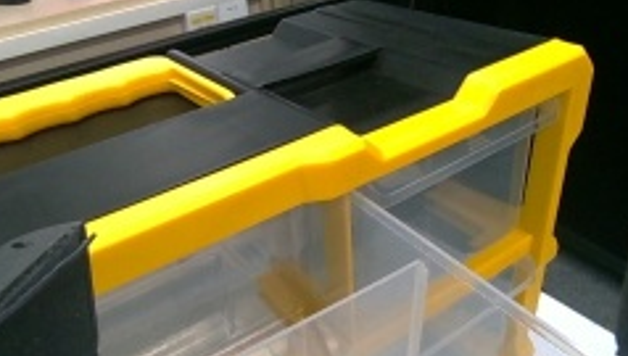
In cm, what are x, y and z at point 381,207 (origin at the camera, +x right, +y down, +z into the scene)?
(2.4, 1.1, 20.5)

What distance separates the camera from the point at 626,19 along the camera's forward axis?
3.679ft

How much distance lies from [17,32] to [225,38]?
42.6 cm

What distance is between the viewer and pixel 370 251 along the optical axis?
0.202 meters

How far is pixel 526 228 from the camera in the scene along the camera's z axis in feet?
0.992

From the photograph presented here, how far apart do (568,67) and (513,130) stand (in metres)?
0.037

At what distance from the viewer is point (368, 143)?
0.193 meters

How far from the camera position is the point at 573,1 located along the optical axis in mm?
1200

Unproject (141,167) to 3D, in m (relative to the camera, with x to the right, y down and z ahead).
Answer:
(-0.056, -0.003, 0.184)

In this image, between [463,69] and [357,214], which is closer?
[357,214]

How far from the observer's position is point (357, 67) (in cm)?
26.4

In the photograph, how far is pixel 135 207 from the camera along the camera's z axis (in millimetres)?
163

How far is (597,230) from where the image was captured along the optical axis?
1379 mm

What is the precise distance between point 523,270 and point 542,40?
0.394ft

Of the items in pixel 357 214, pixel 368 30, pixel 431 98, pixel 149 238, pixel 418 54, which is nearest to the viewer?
pixel 149 238

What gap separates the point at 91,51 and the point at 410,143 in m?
1.136

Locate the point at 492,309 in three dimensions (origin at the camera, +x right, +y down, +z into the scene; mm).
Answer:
(50, 37, 160)

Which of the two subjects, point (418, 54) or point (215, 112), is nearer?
point (215, 112)

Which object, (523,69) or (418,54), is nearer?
(523,69)

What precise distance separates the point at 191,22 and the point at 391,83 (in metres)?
1.158

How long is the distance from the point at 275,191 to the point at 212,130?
4.1cm

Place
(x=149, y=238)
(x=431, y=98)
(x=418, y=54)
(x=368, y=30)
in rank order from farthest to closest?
(x=368, y=30) > (x=418, y=54) > (x=431, y=98) > (x=149, y=238)

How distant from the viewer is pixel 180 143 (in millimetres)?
196
